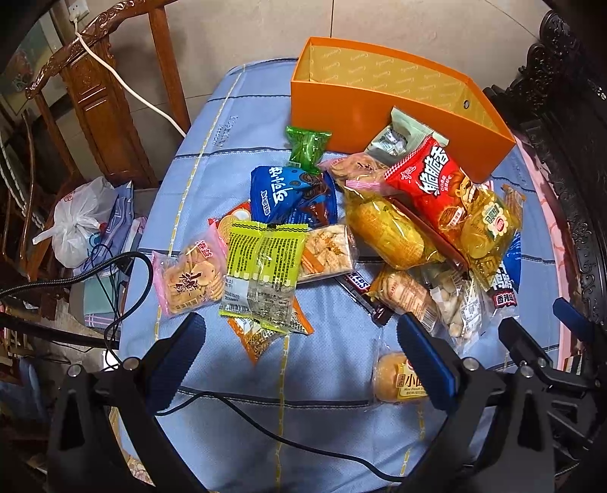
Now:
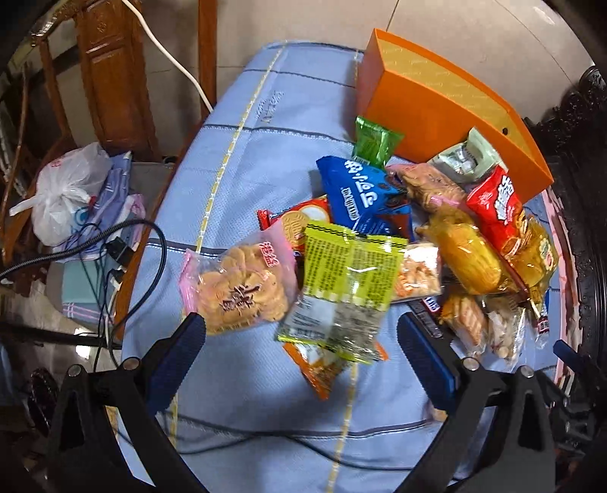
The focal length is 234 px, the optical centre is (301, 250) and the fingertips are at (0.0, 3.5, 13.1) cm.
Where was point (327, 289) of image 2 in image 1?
[242, 270]
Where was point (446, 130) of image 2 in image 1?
[371, 118]
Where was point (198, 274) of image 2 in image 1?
[163, 270]
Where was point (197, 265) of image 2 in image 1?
[162, 263]
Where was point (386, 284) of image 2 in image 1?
[288, 263]
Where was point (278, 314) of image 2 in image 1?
[218, 294]
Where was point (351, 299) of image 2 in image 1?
[260, 277]
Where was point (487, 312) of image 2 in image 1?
[431, 288]
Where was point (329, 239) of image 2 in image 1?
[246, 232]
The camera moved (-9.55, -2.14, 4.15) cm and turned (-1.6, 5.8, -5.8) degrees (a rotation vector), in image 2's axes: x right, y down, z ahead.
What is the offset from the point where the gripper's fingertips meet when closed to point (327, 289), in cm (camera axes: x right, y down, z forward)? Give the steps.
In image 1: (242, 270)
Lens distortion: small
Corrected for the turn = (242, 270) rotated by (1.6, -5.8, 5.8) degrees = (215, 257)
Disparity in x = 215 − 327 = -112 px
Pixels from centre = 215 − 301 = -86 px
Depth = (focal length × move right − pixels from centre × move ahead) / disparity = (234 × (-9.55) − (-86) × 4.15) / (-112) = (-2234.7 − (-356.9)) / (-112) = -1877.8 / (-112) = 16.8 cm
Right of the camera = (x − centre x) × depth / focal length = (327 − 301) × 16.8 / 234 = 1.9 cm
Down from the camera = (y − centre y) × depth / focal length = (289 − 250) × 16.8 / 234 = 2.8 cm
From the fingertips = (right, down, depth) − fingertips = (1.9, 2.8, 16.8) − (0.0, 3.5, 13.1) = (1.9, -0.7, 3.7) cm
Is that point where the fingertips would close? no
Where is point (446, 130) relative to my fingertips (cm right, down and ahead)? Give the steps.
In image 1: (371, 118)
Lens distortion: too large to triangulate
Estimated depth ≈ 20.6 cm
Right of the camera ≈ 16.9 cm
Down from the camera ≈ -14.0 cm
From the fingertips = (right, down, depth) − fingertips = (16.9, -14.0, 20.6) − (0.0, 3.5, 13.1) = (16.9, -17.5, 7.5) cm
Is that point where the fingertips would close? no
